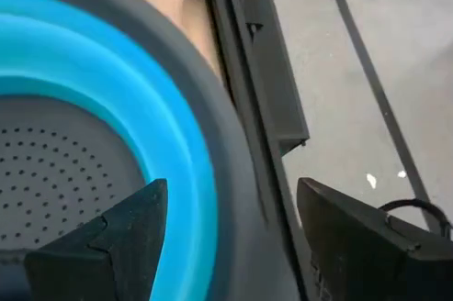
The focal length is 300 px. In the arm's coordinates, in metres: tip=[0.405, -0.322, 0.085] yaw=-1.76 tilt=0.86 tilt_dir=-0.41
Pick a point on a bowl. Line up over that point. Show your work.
Bowl: at (46, 157)
Going straight down, the gripper lands at: (186, 230)
Gap right in the picture ≈ -0.088 m
Gap up in the picture ≈ 0.039 m
Picture right, in the arm's axes = (cos(yaw), sin(yaw)) = (cos(-1.76), sin(-1.76)) = (-0.188, -0.982)
Picture up, in the arm's axes = (-sin(yaw), cos(yaw)) = (0.982, -0.188)
Move = gap right × picture right + gap up × picture up = -0.088 × (-0.188, -0.982) + 0.039 × (0.982, -0.188) = (0.055, 0.079) m
Target = tip + move = (0.405, -0.322) + (0.055, 0.079) = (0.460, -0.243) m
Length of the move = √(0.055² + 0.079²) = 0.096 m
Already lined up (within 0.02 m)? 0.096 ≥ 0.02, so no
